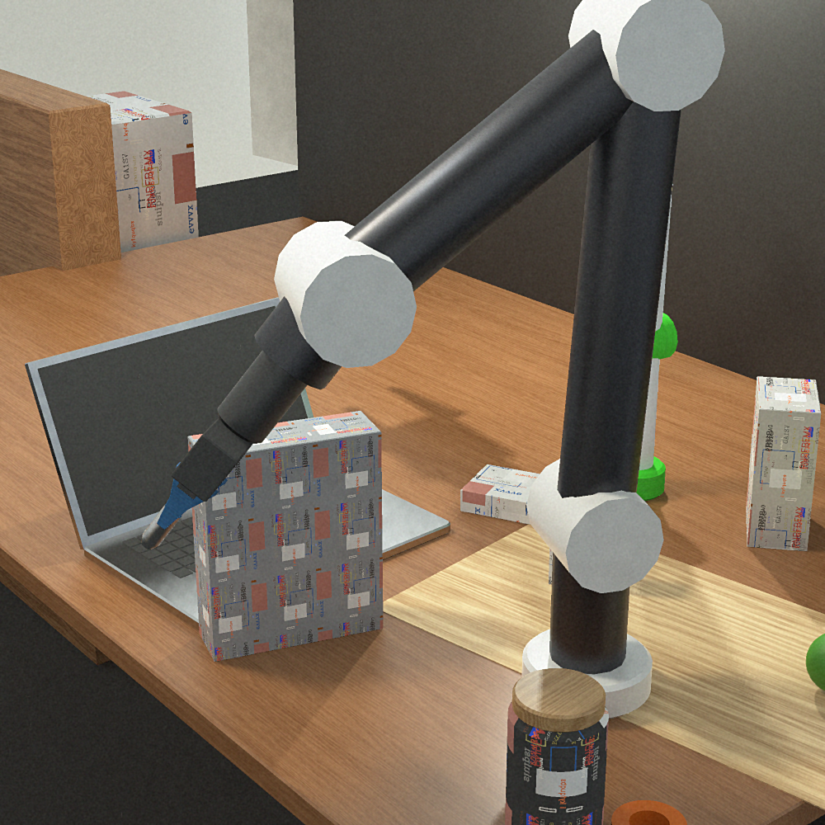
viewer distance to the jar near (556, 749):
1.19 m
larger camera distance the point at (681, 679) or the point at (755, 439):
the point at (755, 439)
distance camera to the box near (293, 539):
1.50 m
farther one between the point at (624, 256) and the point at (261, 21):
the point at (261, 21)
camera-to-point at (258, 582) distance:
1.50 m
depth excess of the point at (401, 172) over the point at (354, 294):
1.54 m
